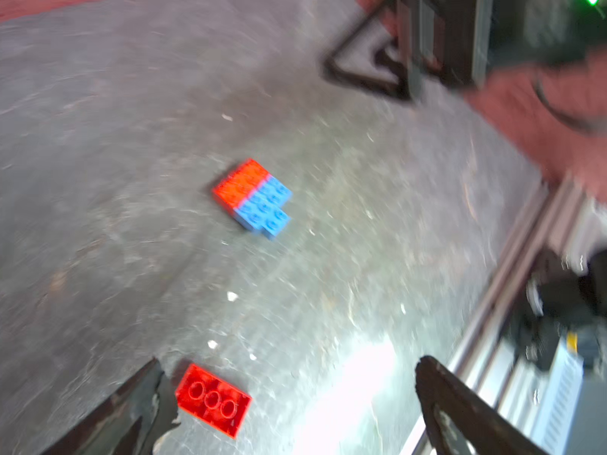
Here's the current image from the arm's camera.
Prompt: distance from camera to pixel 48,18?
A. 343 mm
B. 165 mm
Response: A. 343 mm

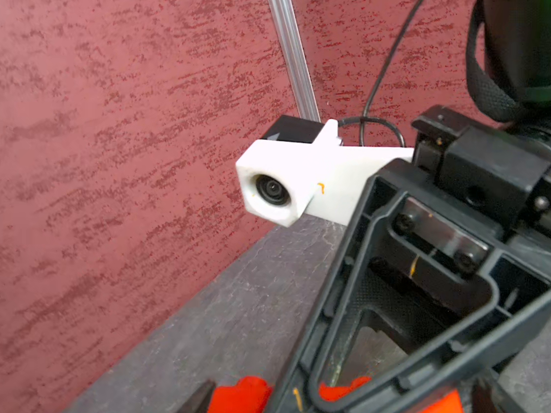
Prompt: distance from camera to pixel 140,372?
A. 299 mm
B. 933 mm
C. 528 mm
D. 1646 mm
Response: C. 528 mm

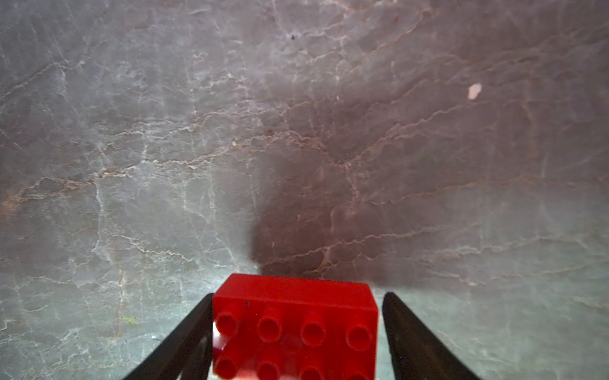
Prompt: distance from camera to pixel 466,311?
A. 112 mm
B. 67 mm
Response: A. 112 mm

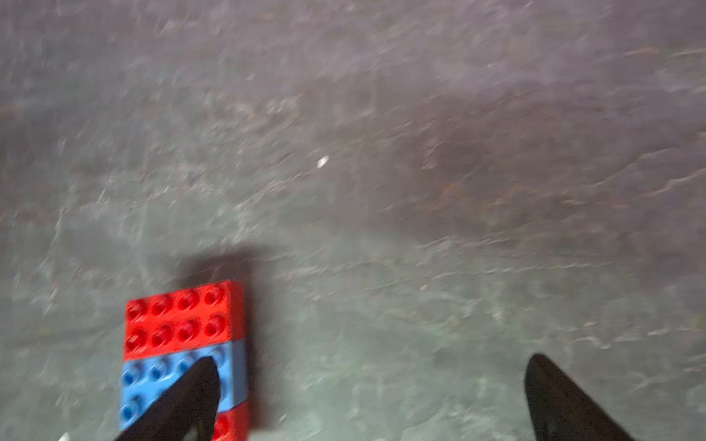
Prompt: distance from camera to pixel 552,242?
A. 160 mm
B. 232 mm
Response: B. 232 mm

